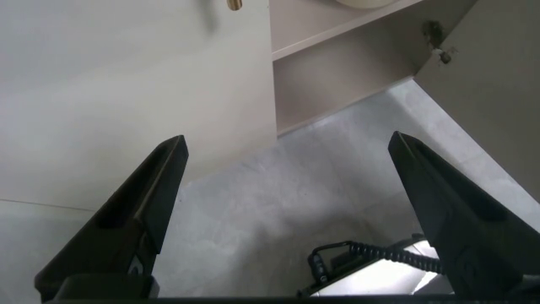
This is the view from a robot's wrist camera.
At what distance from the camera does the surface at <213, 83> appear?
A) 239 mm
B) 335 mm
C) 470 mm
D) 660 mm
B)
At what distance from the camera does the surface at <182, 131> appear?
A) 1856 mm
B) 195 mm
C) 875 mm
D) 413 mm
D)
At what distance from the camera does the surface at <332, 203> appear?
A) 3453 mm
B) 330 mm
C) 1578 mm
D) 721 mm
D)
